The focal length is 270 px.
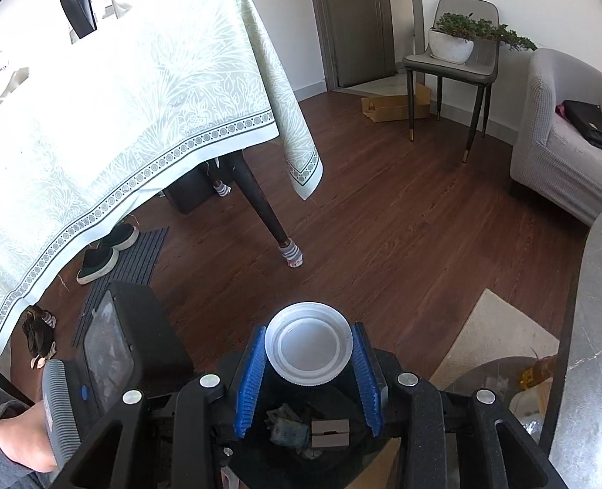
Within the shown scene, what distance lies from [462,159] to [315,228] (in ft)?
2.643

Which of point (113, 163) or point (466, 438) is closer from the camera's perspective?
point (466, 438)

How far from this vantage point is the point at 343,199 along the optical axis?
96.1 centimetres

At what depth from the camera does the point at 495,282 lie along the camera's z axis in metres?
0.623

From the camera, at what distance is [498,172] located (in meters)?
0.950

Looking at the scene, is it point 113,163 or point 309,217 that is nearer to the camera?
point 113,163

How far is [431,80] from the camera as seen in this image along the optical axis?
4.153ft

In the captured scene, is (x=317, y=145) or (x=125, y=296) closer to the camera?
(x=125, y=296)

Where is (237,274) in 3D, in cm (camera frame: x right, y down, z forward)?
(-19.6, 9.2, 81.0)

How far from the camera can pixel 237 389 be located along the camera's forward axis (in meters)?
0.073

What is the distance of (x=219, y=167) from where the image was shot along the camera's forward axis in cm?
98.3

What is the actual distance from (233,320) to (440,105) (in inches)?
60.74

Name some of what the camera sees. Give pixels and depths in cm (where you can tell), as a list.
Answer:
- armchair [579,140]
- packet [288,432]: 43.1 cm
- white plastic cup [307,350]: 11.8 cm
- tableclothed table [112,110]: 25.9 cm

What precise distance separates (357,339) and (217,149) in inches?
15.18

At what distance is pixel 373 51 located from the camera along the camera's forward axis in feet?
6.250

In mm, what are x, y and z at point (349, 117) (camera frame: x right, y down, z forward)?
(294, -788, 1497)

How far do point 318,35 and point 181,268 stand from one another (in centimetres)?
194.3

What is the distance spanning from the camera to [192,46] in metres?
0.279
